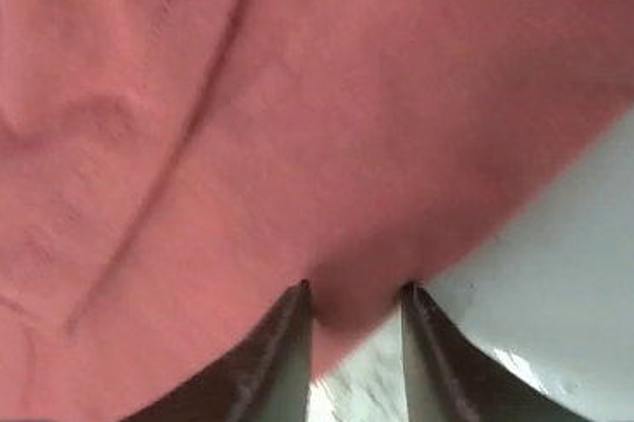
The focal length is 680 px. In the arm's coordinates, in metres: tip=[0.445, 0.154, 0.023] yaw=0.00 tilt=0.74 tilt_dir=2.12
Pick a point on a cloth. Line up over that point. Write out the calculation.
Cloth: pixel (167, 57)
Spot straight below the gripper: (365, 296)
Gap right in the picture ≈ -0.047 m
Gap up in the picture ≈ 0.053 m
Picture right, in the arm's axes = (cos(yaw), sin(yaw)) = (cos(0.00), sin(0.00)) = (1.000, 0.000)
Picture up, in the arm's axes = (-sin(yaw), cos(yaw)) = (0.000, 1.000)
Move = gap right × picture right + gap up × picture up = -0.047 × (1.000, 0.000) + 0.053 × (0.000, 1.000) = (-0.047, 0.053) m
New position = tip + move = (0.445, 0.154) + (-0.047, 0.053) = (0.398, 0.207) m
Distance to move = √((-0.047)² + 0.053²) = 0.071 m
Lined up to begin with (within 0.02 m)? 0.071 ≥ 0.02, so no
